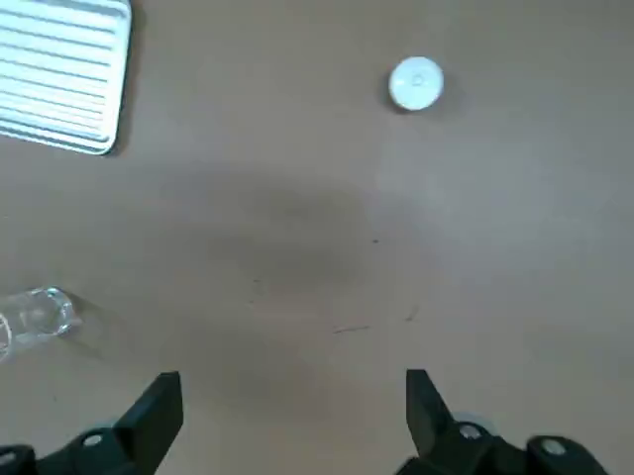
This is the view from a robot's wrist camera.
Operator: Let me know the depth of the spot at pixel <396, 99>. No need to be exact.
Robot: As far as I can tell, the spot at pixel <396, 99> is 399 millimeters from the camera.
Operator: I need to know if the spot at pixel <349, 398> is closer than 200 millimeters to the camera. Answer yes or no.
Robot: No
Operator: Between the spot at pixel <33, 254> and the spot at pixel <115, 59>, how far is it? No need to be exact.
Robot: The vector from the spot at pixel <115, 59> to the spot at pixel <33, 254> has a length of 293 millimeters.
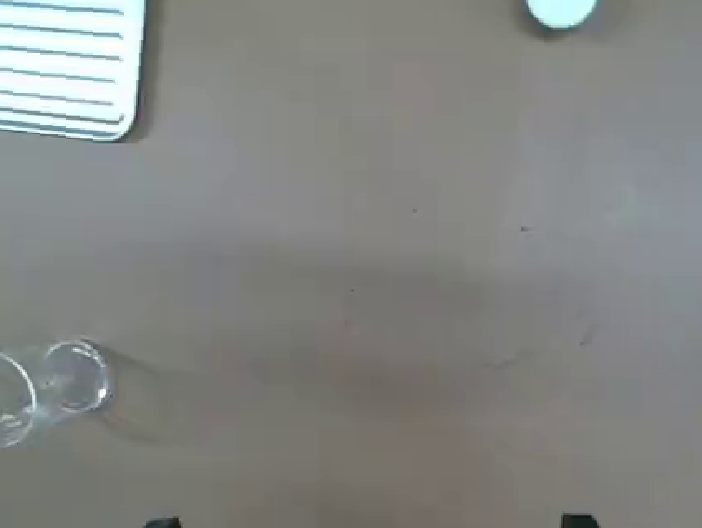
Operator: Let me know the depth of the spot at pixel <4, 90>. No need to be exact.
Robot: As far as I can tell, the spot at pixel <4, 90> is 632 millimeters from the camera.
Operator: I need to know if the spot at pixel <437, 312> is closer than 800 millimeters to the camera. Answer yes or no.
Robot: Yes
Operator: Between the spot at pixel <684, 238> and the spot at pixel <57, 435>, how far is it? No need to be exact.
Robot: The vector from the spot at pixel <57, 435> to the spot at pixel <684, 238> has a length of 591 millimeters.
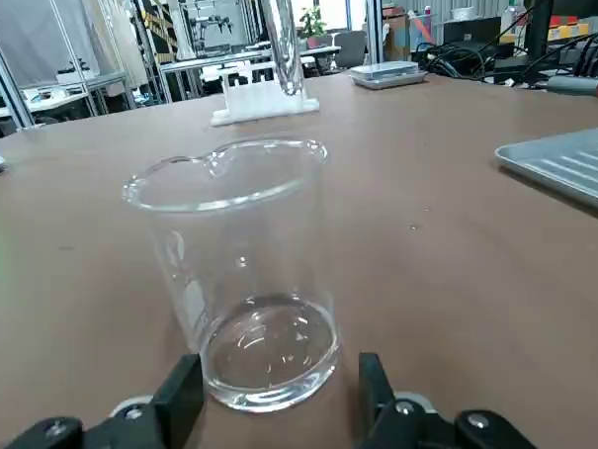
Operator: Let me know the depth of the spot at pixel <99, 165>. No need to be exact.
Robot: As far as I can tell, the spot at pixel <99, 165> is 611 millimeters from the camera.
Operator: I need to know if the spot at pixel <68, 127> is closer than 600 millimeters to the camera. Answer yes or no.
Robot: No
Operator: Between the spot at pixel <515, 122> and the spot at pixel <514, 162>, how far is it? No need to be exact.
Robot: The vector from the spot at pixel <514, 162> to the spot at pixel <515, 122> has a length of 205 millimeters.
